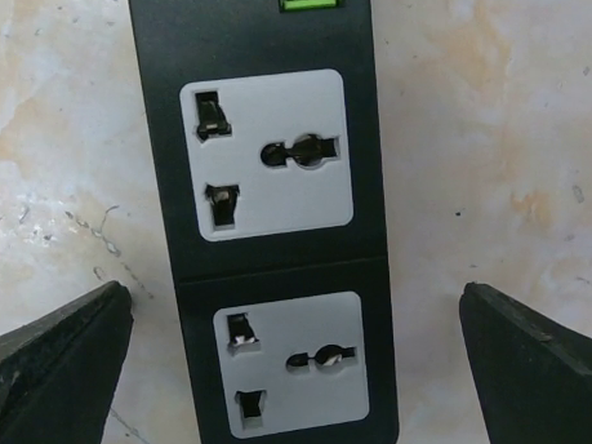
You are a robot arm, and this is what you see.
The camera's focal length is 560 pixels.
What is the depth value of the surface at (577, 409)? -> 0.085m
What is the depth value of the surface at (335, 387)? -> 0.133m
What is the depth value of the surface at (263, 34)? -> 0.112m
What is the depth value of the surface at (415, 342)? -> 0.166m
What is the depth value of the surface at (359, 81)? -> 0.116m
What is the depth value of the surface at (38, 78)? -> 0.139m
